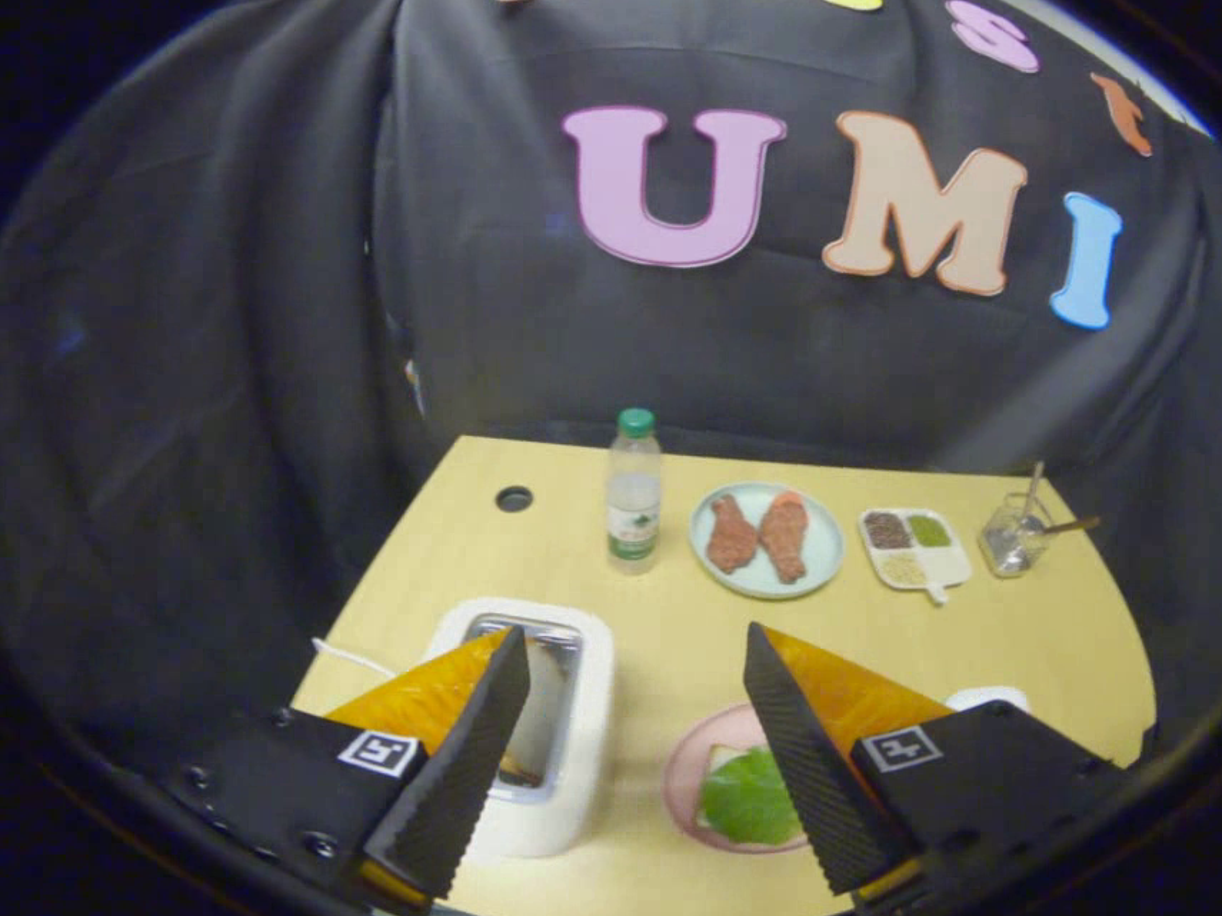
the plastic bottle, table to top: 23 centimetres
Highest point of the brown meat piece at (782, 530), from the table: 3 centimetres
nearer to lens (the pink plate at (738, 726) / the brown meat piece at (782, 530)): the pink plate
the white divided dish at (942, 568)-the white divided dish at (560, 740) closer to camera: the white divided dish at (560, 740)
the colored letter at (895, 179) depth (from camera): 53 centimetres
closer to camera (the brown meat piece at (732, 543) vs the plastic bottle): the plastic bottle
